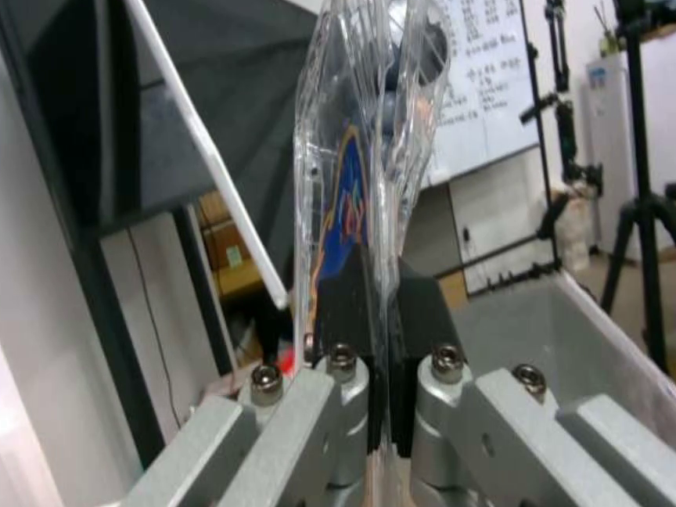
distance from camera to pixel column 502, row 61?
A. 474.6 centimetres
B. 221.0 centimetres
B
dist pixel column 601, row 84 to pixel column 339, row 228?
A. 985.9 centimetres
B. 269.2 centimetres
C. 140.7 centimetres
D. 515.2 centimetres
B
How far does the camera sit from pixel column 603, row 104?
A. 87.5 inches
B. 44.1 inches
A
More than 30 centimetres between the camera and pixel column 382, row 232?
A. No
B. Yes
A
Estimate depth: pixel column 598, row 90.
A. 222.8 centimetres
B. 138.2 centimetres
A
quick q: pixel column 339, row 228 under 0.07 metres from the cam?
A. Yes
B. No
B
